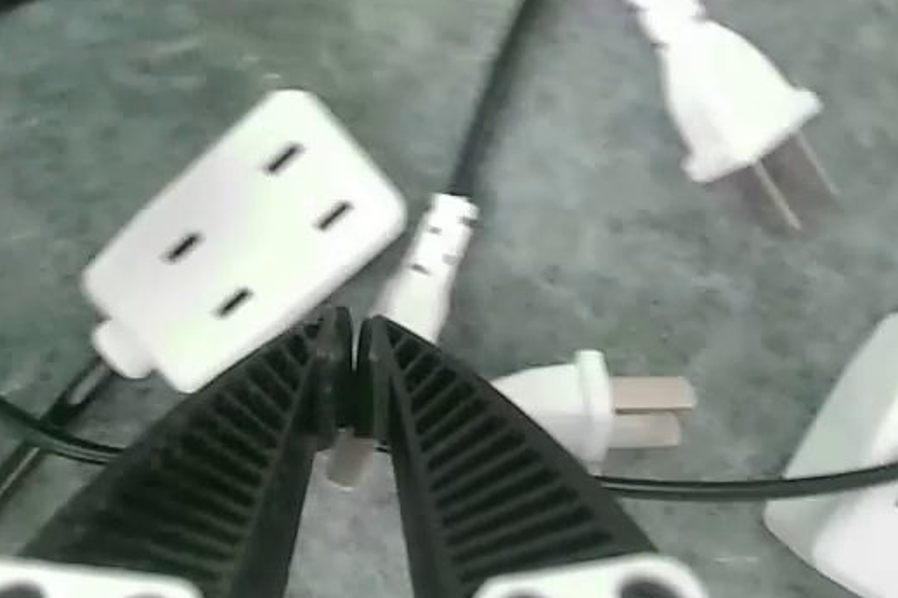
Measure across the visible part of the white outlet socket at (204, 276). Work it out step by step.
True size ≈ 6.0 cm
Edge pixels: (108, 359), (356, 146)
Size in the image = √((356 - 108)² + (359 - 146)²) = 327 px
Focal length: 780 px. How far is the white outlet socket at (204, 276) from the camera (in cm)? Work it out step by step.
Depth = focal length × true size / size in the image = 780 × 6.0 / 327 = 14.3 cm
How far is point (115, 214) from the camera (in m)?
0.152
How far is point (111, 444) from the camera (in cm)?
15.6
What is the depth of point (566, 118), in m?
0.151
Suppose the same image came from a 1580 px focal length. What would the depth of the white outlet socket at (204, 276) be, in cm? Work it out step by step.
Depth = focal length × true size / size in the image = 1580 × 6.0 / 327 = 29.0 cm
